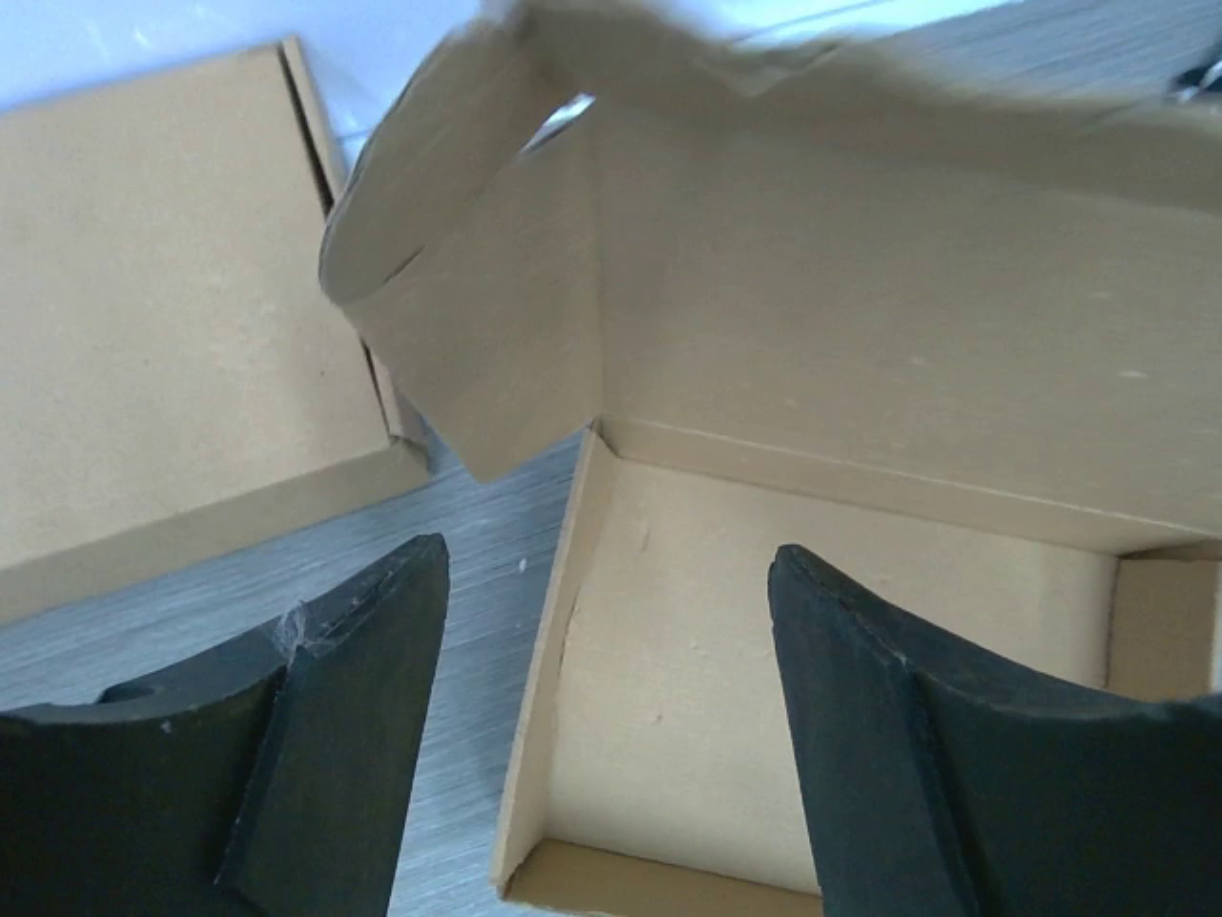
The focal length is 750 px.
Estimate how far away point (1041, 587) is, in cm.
36.1
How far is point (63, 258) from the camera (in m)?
0.295
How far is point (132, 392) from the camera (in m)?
0.291
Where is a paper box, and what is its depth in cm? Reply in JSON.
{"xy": [197, 409], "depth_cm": 29.1}
